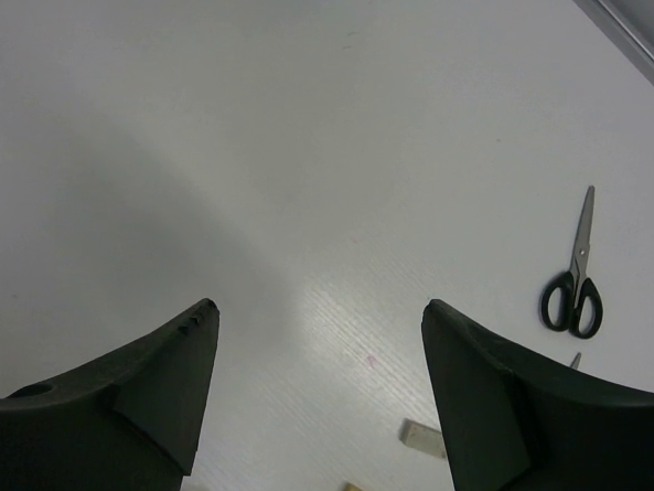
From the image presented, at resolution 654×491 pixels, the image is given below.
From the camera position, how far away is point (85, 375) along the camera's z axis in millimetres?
83

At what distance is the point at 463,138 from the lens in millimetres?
433

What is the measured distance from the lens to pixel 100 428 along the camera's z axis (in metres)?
0.070

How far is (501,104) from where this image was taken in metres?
0.443

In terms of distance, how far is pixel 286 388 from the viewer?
385mm

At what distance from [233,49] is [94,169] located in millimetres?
168

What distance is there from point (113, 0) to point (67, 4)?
39mm

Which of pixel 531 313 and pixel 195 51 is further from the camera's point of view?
pixel 531 313

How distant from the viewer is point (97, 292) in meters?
0.369

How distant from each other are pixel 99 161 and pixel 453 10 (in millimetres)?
379

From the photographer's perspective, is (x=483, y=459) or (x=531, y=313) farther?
(x=531, y=313)

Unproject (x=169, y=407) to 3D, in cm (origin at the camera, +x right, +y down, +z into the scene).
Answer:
(-3.7, 3.8, 10.0)

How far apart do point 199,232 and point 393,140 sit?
20.3 centimetres

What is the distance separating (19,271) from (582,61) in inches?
23.15

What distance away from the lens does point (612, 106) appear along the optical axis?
0.462 meters

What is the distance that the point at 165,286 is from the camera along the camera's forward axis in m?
0.378

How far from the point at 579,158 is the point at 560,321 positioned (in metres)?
0.171

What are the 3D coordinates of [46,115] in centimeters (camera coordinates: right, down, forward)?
(-24.6, -11.4, 37.5)

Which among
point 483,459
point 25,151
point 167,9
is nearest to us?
point 483,459

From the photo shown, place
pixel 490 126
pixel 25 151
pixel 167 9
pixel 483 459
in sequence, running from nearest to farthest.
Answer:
pixel 483 459 → pixel 25 151 → pixel 167 9 → pixel 490 126

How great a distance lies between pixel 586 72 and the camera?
0.461m

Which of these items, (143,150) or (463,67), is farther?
(463,67)

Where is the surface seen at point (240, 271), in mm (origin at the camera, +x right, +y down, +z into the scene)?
(-77, 24, 388)
